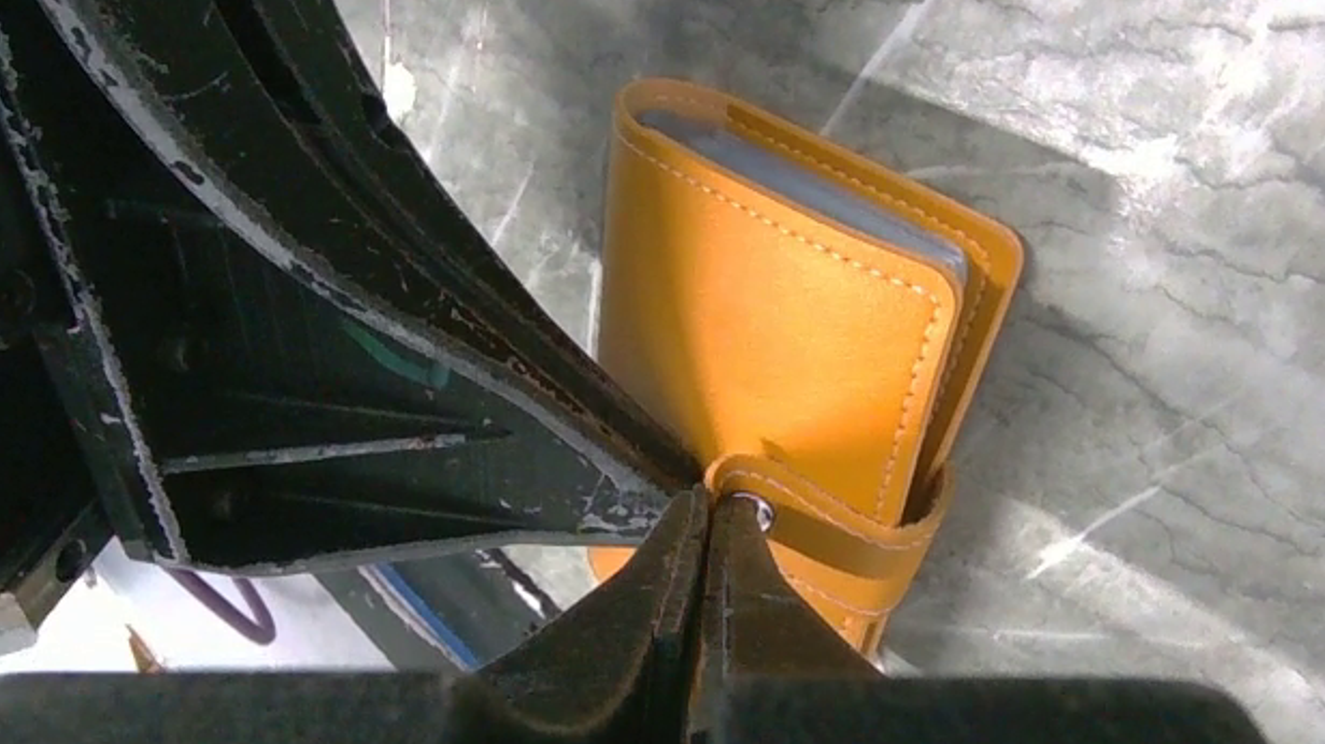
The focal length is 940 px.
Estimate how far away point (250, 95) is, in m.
0.114
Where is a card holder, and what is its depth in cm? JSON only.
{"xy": [803, 299], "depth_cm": 13.3}
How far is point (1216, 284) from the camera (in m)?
0.122
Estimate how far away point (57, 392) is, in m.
0.131
